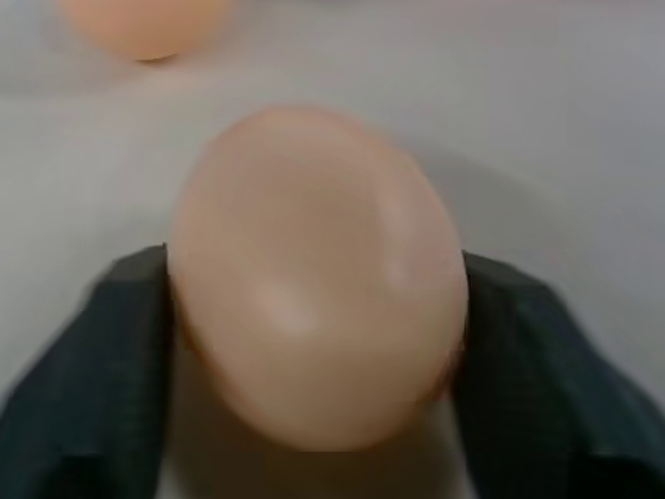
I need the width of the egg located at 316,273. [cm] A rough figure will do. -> Close to 4 cm.
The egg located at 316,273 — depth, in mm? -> Close to 78 mm.
